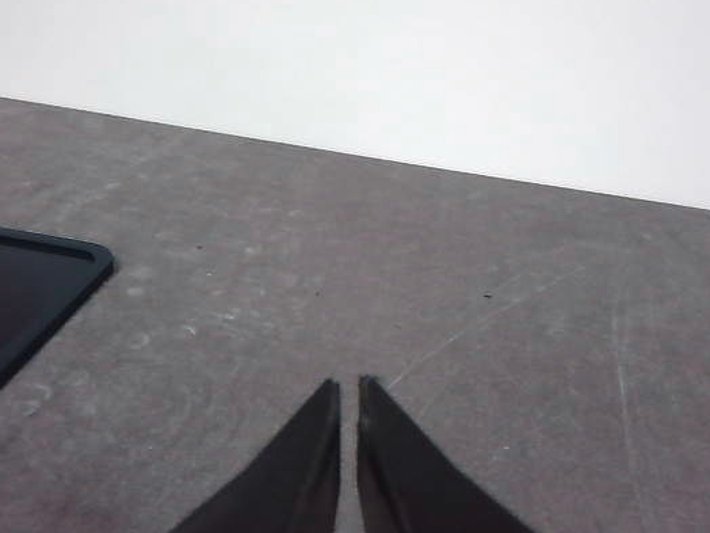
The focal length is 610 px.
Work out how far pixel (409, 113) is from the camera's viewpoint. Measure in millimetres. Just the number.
702

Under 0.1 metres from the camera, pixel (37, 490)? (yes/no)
no

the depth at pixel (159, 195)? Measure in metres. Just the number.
0.552

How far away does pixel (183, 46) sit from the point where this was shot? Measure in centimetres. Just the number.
69.3

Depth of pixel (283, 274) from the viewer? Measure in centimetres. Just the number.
45.8

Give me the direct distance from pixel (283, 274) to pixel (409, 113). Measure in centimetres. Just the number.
32.7

